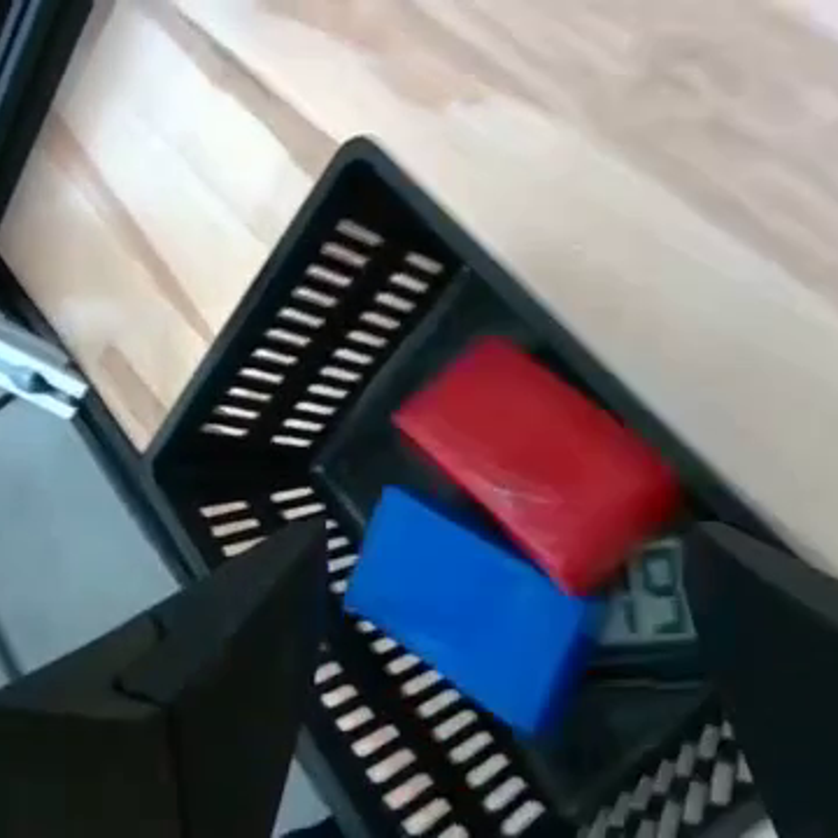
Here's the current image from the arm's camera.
the blue block @ (x=473, y=611) width estimate (centimetres) ... 3.6
3D dist the blue block @ (x=473, y=611) to the red block @ (x=534, y=466) (centimetres) ... 4.0
camera range to the blue block @ (x=473, y=611) (centimetres) ... 18.2
